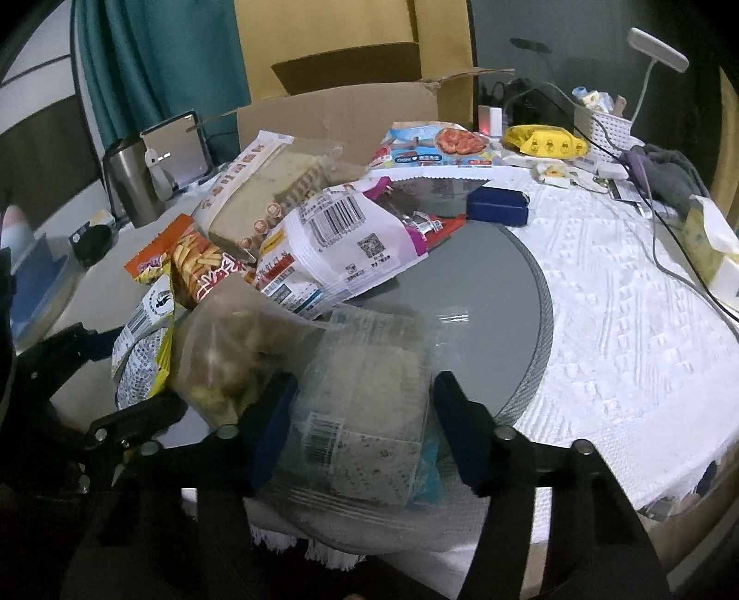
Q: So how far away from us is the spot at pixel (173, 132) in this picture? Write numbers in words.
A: three hundred ninety-nine millimetres
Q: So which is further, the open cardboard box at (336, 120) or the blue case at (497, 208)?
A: the open cardboard box
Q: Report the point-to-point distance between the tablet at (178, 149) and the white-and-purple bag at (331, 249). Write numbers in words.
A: five hundred thirty-two millimetres
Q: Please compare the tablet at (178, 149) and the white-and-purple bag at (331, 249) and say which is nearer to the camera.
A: the white-and-purple bag
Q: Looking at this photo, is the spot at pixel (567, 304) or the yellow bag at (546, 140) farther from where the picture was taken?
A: the yellow bag at (546, 140)
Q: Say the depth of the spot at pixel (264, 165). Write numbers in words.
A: two hundred sixteen millimetres
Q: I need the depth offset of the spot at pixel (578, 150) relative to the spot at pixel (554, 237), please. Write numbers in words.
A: eighty-seven millimetres
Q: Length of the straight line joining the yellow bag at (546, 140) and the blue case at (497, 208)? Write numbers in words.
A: two hundred eighteen millimetres
